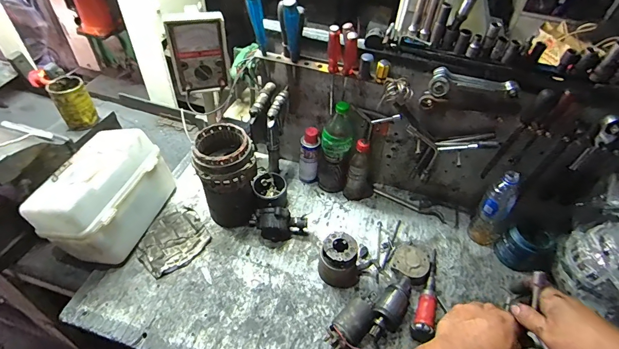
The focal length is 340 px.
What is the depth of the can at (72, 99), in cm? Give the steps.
Edges: (59, 77), (89, 128)
True span ≈ 15.3 cm
Apparent span = √((89 − 59)² + (128 − 77)²) = 59 px
Depth = focal length × true span ÷ apparent span = 340 × 15.3 ÷ 59 = 88.2 cm
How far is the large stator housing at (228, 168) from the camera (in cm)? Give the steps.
Edges: (218, 122), (233, 227)
True span ≈ 25.1 cm
Apparent span = √((233 − 218)² + (227 − 122)²) = 106 px
Depth = focal length × true span ÷ apparent span = 340 × 25.1 ÷ 106 = 80.5 cm
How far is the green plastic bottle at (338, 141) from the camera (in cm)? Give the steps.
Edges: (340, 100), (334, 193)
True span ≈ 23.5 cm
Apparent span = √((340 − 334)² + (193 − 100)²) = 93 px
Depth = focal length × true span ÷ apparent span = 340 × 23.5 ÷ 93 = 85.9 cm
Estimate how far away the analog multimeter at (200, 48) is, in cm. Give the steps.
Edges: (190, 12), (202, 92)
True span ≈ 18.5 cm
Apparent span = √((202 − 190)² + (92 − 12)²) = 81 px
Depth = focal length × true span ÷ apparent span = 340 × 18.5 ÷ 81 = 77.7 cm
